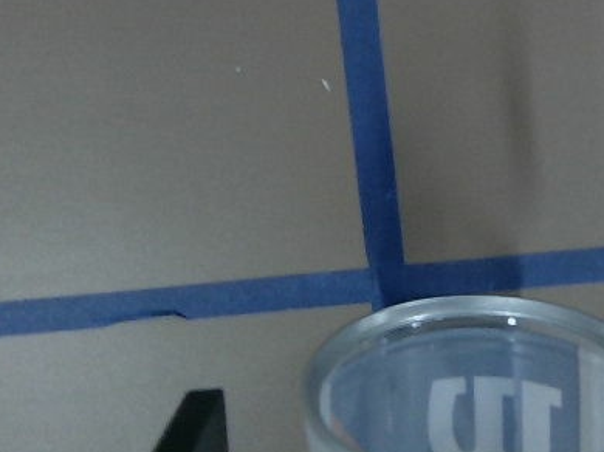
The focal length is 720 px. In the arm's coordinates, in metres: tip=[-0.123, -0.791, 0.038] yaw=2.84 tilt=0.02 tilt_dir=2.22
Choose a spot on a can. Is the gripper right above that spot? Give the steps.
Can: at (454, 403)
Spot straight below the gripper: (430, 343)
Offset right in the picture ≈ 0.006 m
Offset up in the picture ≈ -0.017 m
Picture right, in the arm's axes = (cos(yaw), sin(yaw)) = (cos(2.84), sin(2.84)) = (-0.955, 0.297)
Picture up, in the arm's axes = (-sin(yaw), cos(yaw)) = (-0.297, -0.955)
Move = offset right × picture right + offset up × picture up = 0.006 × (-0.955, 0.297) + (-0.017) × (-0.297, -0.955) = (-0.001, 0.018) m
Goal = tip + move = (-0.123, -0.791) + (-0.001, 0.018) = (-0.124, -0.773) m
Length of the move = √((-0.001)² + 0.018²) = 0.018 m
Lined up (within 0.02 m)? 0.018 < 0.02, so yes
